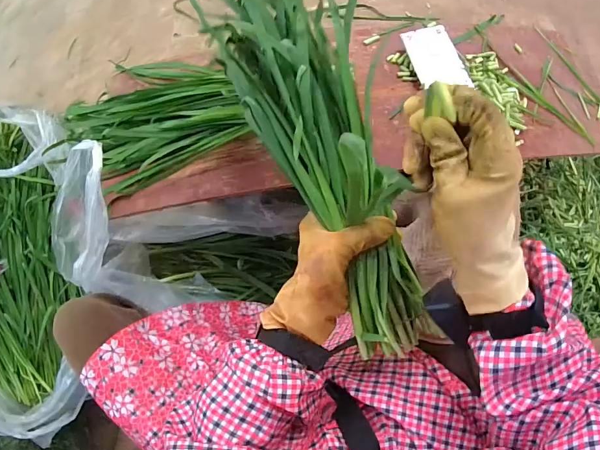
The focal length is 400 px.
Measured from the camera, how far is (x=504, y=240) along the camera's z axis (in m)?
0.25

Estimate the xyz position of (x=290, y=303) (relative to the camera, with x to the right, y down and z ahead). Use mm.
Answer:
(-9, 72, 361)

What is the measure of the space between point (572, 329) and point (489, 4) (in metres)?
1.16

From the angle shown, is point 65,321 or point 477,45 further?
point 477,45

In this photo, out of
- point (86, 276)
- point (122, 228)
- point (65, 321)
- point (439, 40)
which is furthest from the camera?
point (122, 228)

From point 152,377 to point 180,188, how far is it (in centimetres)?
28.4

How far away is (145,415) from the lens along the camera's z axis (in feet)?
1.33

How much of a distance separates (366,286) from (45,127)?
626 millimetres

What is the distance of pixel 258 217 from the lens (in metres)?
0.63

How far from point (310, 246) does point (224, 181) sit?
0.849ft

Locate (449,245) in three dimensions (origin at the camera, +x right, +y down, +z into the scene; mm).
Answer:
(100, 13, 253)

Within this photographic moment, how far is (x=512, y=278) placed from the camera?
0.25 m

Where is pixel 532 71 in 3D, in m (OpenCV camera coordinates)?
(0.408, -0.286, 0.589)

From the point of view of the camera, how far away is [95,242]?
49.9cm

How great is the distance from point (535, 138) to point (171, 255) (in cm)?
72.0

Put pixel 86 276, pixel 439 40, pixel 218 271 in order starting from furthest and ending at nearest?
pixel 218 271 > pixel 439 40 > pixel 86 276

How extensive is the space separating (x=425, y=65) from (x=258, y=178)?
31.6 cm

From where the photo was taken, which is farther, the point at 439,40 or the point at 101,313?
the point at 439,40

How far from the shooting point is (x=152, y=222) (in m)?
0.66

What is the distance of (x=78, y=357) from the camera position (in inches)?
17.15

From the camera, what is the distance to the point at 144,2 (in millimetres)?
1121

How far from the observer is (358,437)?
1.208 ft

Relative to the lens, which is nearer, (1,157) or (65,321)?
(65,321)
